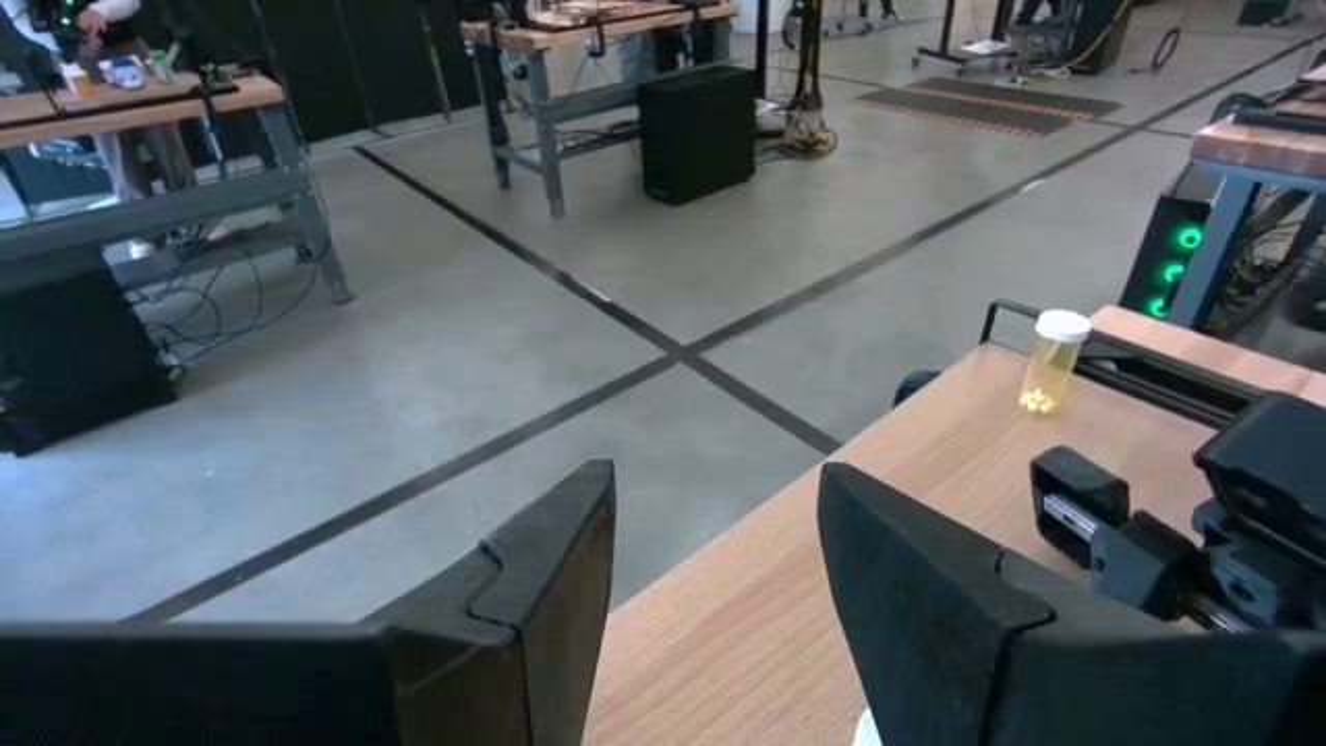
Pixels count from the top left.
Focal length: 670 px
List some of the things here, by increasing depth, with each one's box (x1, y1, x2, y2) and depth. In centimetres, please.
1. wooden workbench: [586, 346, 1212, 746]; 29.2 cm
2. yellow pill bottle: [1019, 309, 1092, 414]; 38.0 cm
3. white round object: [1036, 309, 1092, 344]; 38.1 cm
4. wooden workbench: [1191, 102, 1326, 178]; 128.6 cm
5. black computer tower: [1119, 164, 1222, 319]; 180.2 cm
6. black computer tower: [0, 253, 174, 456]; 197.0 cm
7. wooden workbench: [0, 73, 284, 149]; 212.5 cm
8. black computer tower: [638, 66, 756, 205]; 313.8 cm
9. black floor mat: [907, 77, 1121, 120]; 448.6 cm
10. black floor mat: [856, 87, 1071, 137]; 455.9 cm

